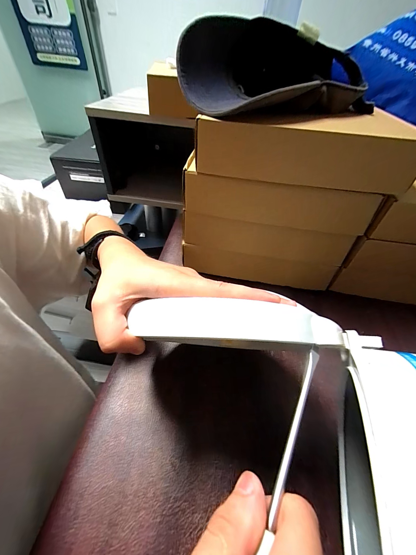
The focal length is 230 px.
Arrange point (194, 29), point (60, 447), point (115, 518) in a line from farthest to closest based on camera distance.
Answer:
point (194, 29), point (60, 447), point (115, 518)

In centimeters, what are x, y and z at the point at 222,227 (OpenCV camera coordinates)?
(2.3, -7.8, 36.0)

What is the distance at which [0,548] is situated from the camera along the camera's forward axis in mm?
181

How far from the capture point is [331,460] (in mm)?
251

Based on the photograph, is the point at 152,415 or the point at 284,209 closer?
the point at 152,415

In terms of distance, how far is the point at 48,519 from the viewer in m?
0.211

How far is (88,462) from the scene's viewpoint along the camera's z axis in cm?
23.8

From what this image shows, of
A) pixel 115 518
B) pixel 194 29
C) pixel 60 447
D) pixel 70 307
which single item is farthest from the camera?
pixel 70 307

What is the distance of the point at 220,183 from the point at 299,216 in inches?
4.73

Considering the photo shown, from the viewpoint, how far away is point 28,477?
8.19 inches

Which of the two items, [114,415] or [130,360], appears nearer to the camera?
[114,415]

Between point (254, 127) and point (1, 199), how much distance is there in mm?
273

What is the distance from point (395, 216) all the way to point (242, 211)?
0.208 meters

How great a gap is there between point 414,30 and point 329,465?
2.195ft

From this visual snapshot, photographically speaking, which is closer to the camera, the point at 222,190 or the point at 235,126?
the point at 235,126

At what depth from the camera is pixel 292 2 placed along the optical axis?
471mm

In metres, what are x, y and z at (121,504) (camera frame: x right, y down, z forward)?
(-0.083, 0.218, 0.219)

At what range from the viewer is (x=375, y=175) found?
0.924 feet

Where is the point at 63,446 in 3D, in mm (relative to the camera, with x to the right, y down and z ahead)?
(-159, 186, 251)

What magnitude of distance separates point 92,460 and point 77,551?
6.2 cm

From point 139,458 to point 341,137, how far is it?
0.417 metres

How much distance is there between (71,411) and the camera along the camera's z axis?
0.872 feet

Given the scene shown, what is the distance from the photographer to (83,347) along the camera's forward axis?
0.441 m
